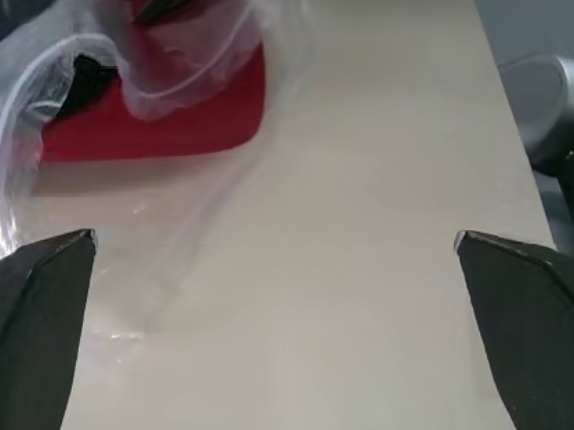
1. How far from the camera would you say the point at x=206, y=188 is? Use a full sentence.
The photo places the point at x=206, y=188 at a depth of 9.9 inches.
2. Nearer to camera: the point at x=141, y=119, or the point at x=487, y=135? Use a full sentence.
Out of the point at x=141, y=119 and the point at x=487, y=135, closest to the camera is the point at x=141, y=119.
3. Which is closer to the camera if you compare the point at x=300, y=131 and the point at x=68, y=263? Use a full sentence.
Of the point at x=300, y=131 and the point at x=68, y=263, the one in front from the camera's view is the point at x=68, y=263.
